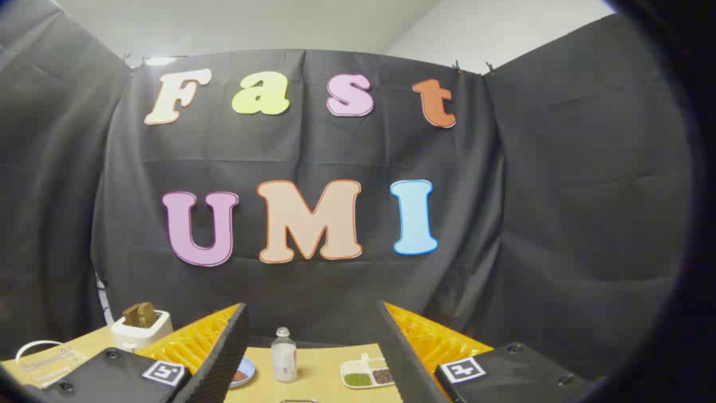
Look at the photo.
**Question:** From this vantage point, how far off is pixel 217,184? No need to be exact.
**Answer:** 82 cm

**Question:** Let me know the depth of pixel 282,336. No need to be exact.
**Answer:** 52 cm

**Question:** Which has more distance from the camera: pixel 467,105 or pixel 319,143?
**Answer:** pixel 467,105

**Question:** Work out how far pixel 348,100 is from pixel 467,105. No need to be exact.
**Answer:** 56 cm

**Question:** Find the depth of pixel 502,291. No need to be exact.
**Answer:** 91 cm

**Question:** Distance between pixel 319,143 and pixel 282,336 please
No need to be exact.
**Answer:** 72 cm

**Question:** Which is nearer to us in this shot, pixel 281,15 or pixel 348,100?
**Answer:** pixel 348,100

